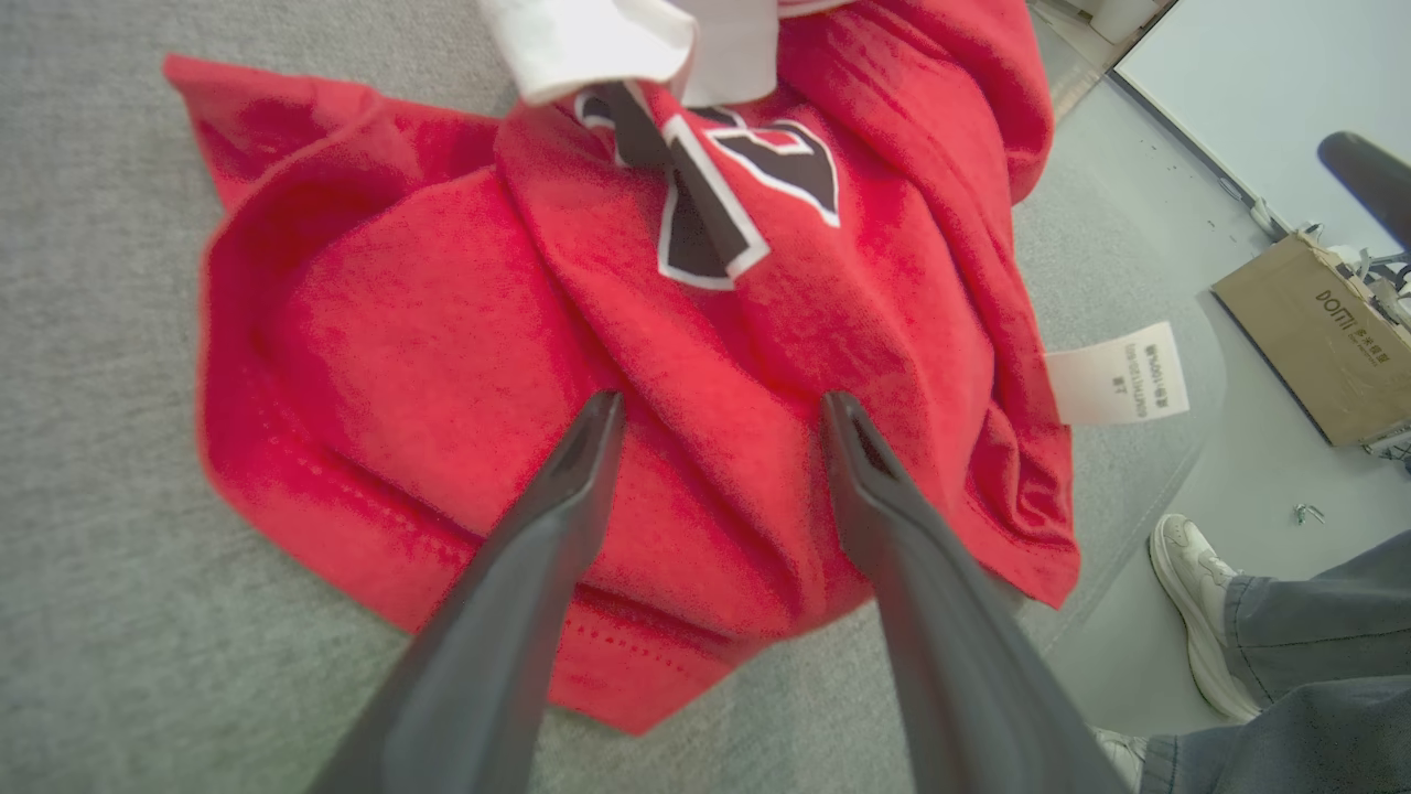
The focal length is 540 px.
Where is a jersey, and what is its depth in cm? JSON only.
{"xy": [442, 352], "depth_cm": 9.1}
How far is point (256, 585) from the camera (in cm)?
7.6
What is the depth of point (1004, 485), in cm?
14.6
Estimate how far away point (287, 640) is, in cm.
7.5
